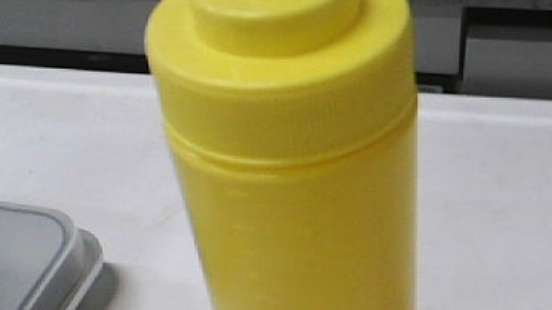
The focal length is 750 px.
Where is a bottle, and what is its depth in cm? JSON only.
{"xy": [282, 46], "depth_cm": 15.4}
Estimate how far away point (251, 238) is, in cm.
17.7
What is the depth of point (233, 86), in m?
0.151
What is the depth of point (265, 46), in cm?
15.4
